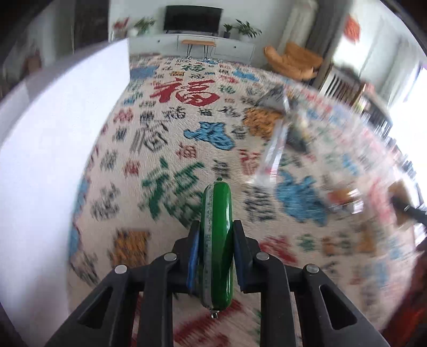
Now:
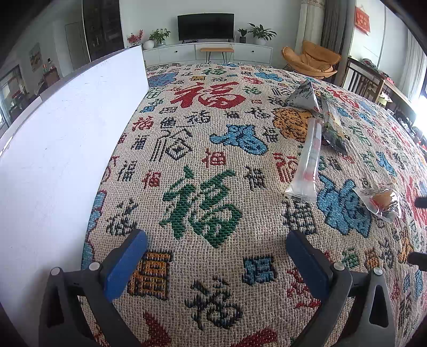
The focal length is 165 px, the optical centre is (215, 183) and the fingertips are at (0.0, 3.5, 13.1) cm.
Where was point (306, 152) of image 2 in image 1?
[269, 149]
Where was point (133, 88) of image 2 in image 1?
[116, 81]
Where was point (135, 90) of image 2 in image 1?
[118, 82]
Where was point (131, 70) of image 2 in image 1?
[115, 66]
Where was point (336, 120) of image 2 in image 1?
[303, 122]
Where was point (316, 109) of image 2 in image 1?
[284, 111]
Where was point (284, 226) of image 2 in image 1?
[245, 211]
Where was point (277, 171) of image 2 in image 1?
[241, 165]
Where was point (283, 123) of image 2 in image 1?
[252, 122]
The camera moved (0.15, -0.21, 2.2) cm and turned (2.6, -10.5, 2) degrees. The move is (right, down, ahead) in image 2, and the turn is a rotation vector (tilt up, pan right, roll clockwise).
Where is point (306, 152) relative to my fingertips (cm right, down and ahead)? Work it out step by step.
Match in image 1: (269, 149)
Lens distortion: too large to triangulate
Depth ~ 14.4 cm
Right of the camera ~ 9.0 cm
Down from the camera ~ -3.1 cm
Offset = (right, down, depth) - fingertips = (9.0, -3.1, 14.4) - (0.0, 3.5, 13.1) = (9.0, -6.6, 1.3) cm
Between the fingers? no
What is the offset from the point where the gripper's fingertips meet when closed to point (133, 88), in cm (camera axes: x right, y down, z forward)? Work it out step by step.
Match in image 1: (116, 81)
Lens distortion: too large to triangulate
Depth ~ 20.1 cm
Right of the camera ~ -12.8 cm
Down from the camera ~ -14.8 cm
Offset = (right, down, depth) - fingertips = (-12.8, -14.8, 20.1) - (0.0, 3.5, 13.1) = (-12.8, -18.3, 7.0) cm
Between the fingers? no
